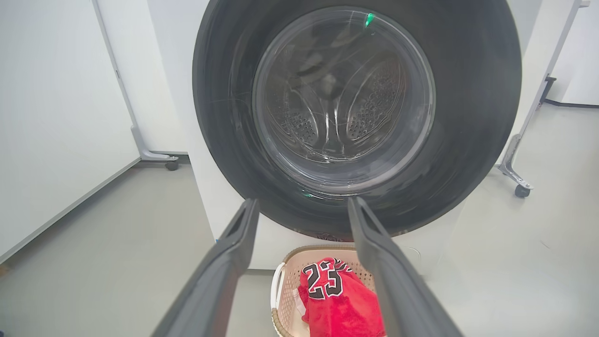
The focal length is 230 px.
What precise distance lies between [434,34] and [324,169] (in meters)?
0.287

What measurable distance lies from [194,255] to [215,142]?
43.2 centimetres

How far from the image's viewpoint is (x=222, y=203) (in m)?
0.505

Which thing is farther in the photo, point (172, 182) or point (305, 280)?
point (172, 182)

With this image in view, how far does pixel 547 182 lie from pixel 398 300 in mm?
1452

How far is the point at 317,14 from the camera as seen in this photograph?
326 mm

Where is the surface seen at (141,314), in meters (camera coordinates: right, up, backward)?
(-0.367, -0.344, -0.515)

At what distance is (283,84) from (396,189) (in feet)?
0.891

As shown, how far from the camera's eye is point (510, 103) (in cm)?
27.0

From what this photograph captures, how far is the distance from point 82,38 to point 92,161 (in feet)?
1.295

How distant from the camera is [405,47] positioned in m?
0.331

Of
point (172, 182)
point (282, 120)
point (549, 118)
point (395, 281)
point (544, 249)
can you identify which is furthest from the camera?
point (549, 118)

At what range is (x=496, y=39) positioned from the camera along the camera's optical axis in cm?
25.1

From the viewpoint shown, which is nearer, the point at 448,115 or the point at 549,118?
the point at 448,115

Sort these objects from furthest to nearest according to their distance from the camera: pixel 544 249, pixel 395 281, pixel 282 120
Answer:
pixel 544 249 > pixel 282 120 > pixel 395 281

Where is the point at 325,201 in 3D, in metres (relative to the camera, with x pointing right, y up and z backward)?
(0.047, -0.070, -0.438)

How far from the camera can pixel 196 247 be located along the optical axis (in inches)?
27.02

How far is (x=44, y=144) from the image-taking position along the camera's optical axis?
596 millimetres

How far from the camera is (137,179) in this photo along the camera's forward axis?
1.001 meters

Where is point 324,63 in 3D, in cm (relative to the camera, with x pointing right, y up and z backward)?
(4.0, 17.2, -39.0)

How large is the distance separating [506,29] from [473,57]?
0.041 metres

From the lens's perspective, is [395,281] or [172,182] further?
[172,182]

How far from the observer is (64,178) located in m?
0.654
